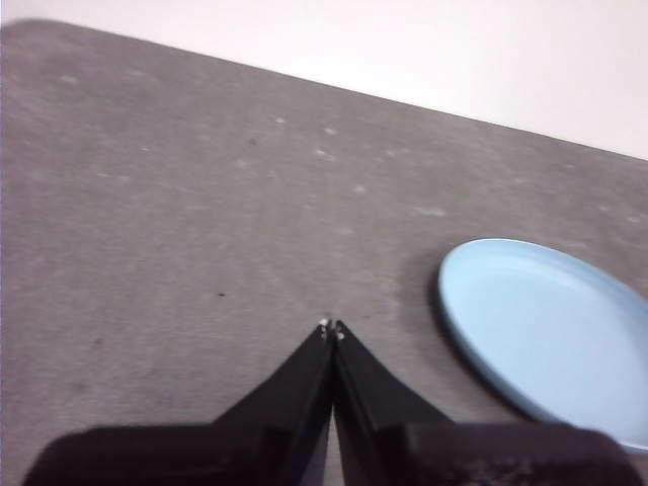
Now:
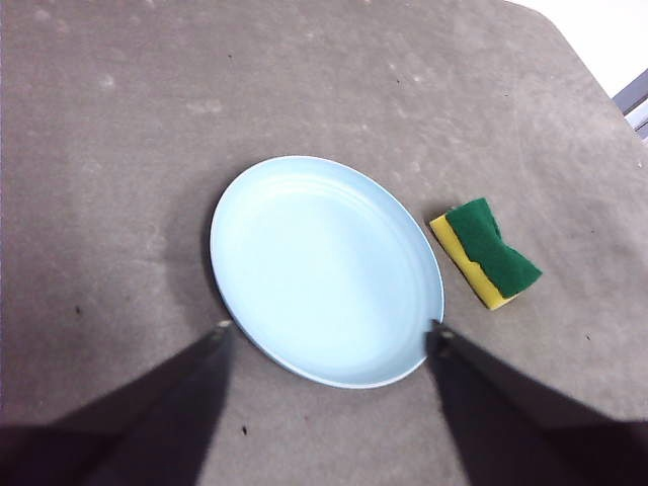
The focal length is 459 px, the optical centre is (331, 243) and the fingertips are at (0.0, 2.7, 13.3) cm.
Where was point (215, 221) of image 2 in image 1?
[441, 276]
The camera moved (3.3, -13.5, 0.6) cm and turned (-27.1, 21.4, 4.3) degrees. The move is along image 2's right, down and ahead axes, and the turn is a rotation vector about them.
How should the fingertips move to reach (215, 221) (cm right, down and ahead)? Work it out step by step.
In image 1: (441, 276)
Lens distortion: small
Corrected for the turn = (441, 276) rotated by (27.1, -21.4, -4.3) degrees = (259, 45)
Shift in y = 45 - 221 = -176 px
Pixels from centre = 45 - 243 = -198 px
Depth = (focal length * move down - pixels from centre * move ahead) / shift = (459 * (-13.5) - (-198) * 0.6) / (-176) = (-6196.5 - (-118.8)) / (-176) = -6077.7 / (-176) = 34.5 cm
Right of the camera = (x - centre x) * depth / focal length = (215 - 331) * 34.5 / 459 = -8.7 cm
Down from the camera = (y - centre y) * depth / focal length = (221 - 243) * 34.5 / 459 = -1.7 cm
From the fingertips = (right, down, depth) - fingertips = (-8.7, -1.7, 34.5) - (0.0, 2.7, 13.3) = (-8.7, -4.4, 21.2) cm
Between the fingers? no
